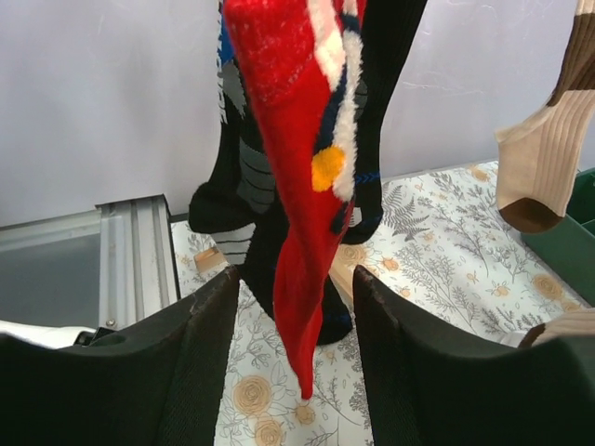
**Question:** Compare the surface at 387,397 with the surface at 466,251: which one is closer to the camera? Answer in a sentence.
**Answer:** Measured from the camera, the closer of the surface at 387,397 and the surface at 466,251 is the surface at 387,397.

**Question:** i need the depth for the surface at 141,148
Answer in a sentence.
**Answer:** The picture puts the surface at 141,148 at a depth of 47.8 centimetres.

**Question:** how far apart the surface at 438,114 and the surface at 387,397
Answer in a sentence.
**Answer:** The surface at 438,114 and the surface at 387,397 are 58.5 centimetres apart.

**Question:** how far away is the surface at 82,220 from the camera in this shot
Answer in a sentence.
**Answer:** The surface at 82,220 appears at a camera distance of 51.4 centimetres.

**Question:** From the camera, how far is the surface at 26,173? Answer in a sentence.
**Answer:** From the lens, the surface at 26,173 is about 45.3 centimetres away.

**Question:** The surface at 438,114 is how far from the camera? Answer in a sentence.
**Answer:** Seen from the camera, the surface at 438,114 lies at a depth of 59.3 centimetres.

